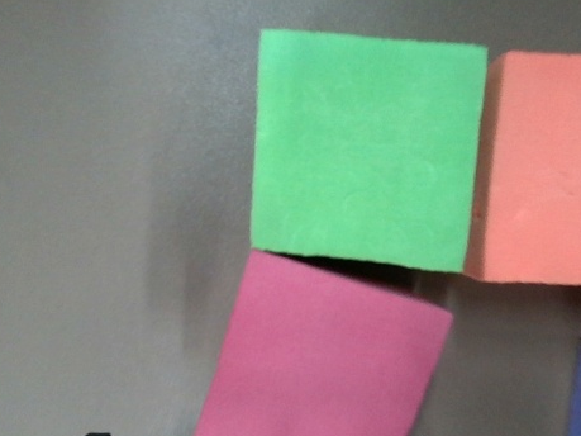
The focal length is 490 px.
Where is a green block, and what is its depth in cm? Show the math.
Position in the image: (367, 121)
Endpoints: (356, 258), (374, 38)
Span in pixels = sqrt((374 - 356)^2 + (258 - 38)^2) = 221 px
Real span: about 5.7 cm
Depth = focal length * real span / span in pixels = 490 * 5.7 / 221 = 12.6 cm
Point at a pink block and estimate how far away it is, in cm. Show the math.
Position in the image: (328, 358)
Endpoints: (224, 345), (417, 408)
Span in pixels = sqrt((417 - 224)^2 + (408 - 345)^2) = 203 px
Real span: about 5.6 cm
Depth = focal length * real span / span in pixels = 490 * 5.6 / 203 = 13.5 cm
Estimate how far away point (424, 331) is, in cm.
13.3
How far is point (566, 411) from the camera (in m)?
0.19
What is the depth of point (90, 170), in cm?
19.4
